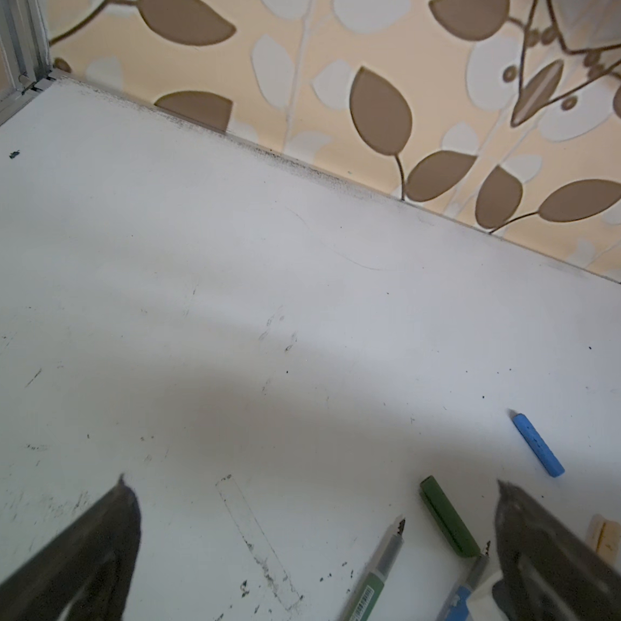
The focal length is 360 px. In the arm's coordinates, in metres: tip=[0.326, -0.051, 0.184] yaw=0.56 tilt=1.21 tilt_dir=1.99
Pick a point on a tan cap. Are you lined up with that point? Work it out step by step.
Tan cap: pixel (605, 532)
Spot straight below the gripper: (215, 583)
Gap right in the picture ≈ 0.331 m
Gap up in the picture ≈ 0.038 m
Picture right, in the arm's axes = (cos(yaw), sin(yaw)) = (cos(0.56), sin(0.56)) = (0.847, 0.531)
Picture up, in the arm's axes = (-sin(yaw), cos(yaw)) = (-0.531, 0.847)
Move = gap right · picture right + gap up · picture up = 0.331 · (0.847, 0.531) + 0.038 · (-0.531, 0.847) = (0.260, 0.208) m
Target = tip + move = (0.326, -0.051) + (0.260, 0.208) = (0.586, 0.157) m
Distance to move = √(0.260² + 0.208²) = 0.333 m
Lined up (within 0.02 m)? 0.333 ≥ 0.02, so no
